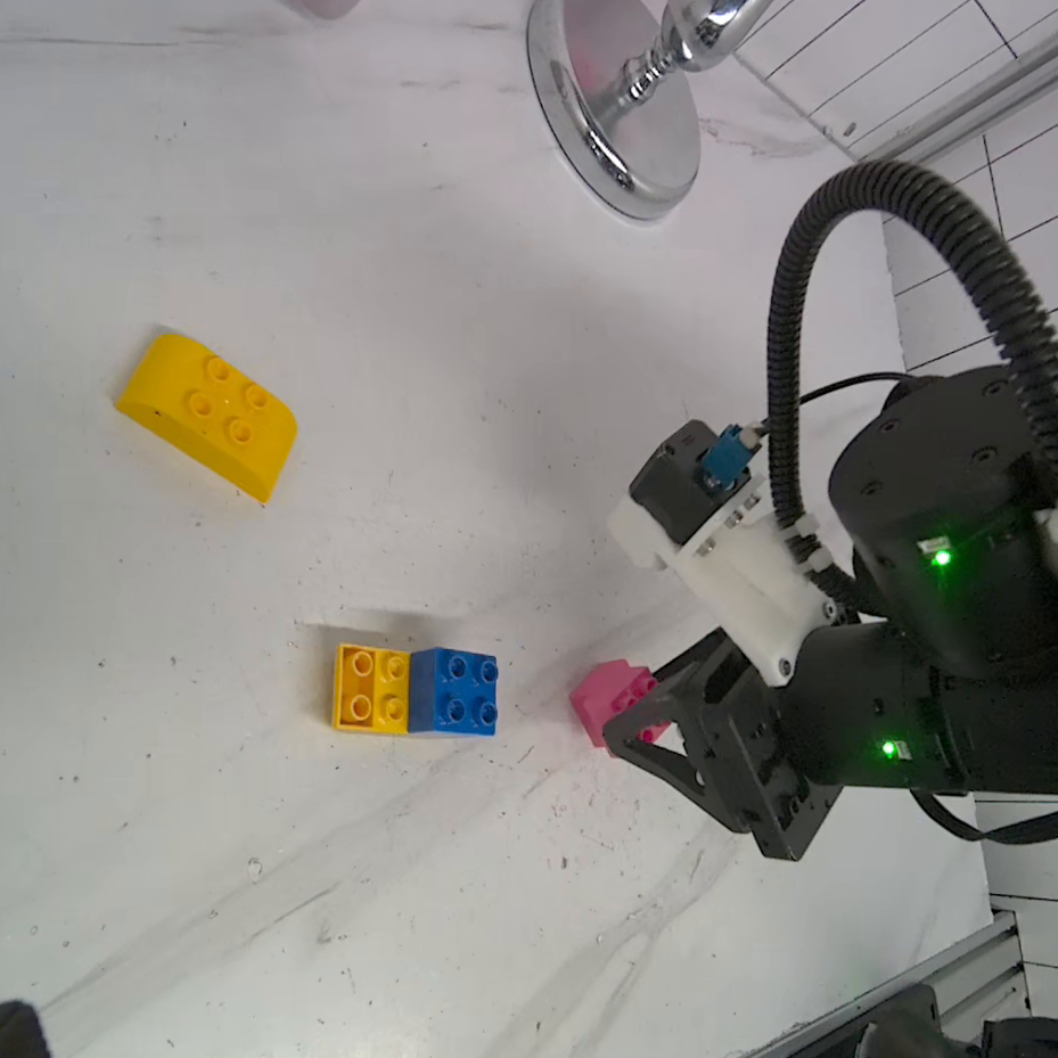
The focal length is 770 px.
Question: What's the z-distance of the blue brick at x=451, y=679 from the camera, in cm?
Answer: 31

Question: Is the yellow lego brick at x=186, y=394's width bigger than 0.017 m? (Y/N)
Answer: Y

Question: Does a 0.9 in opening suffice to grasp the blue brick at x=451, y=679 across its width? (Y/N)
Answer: N

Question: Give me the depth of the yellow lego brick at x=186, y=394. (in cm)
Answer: 28

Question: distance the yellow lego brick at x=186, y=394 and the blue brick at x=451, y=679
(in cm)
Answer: 14

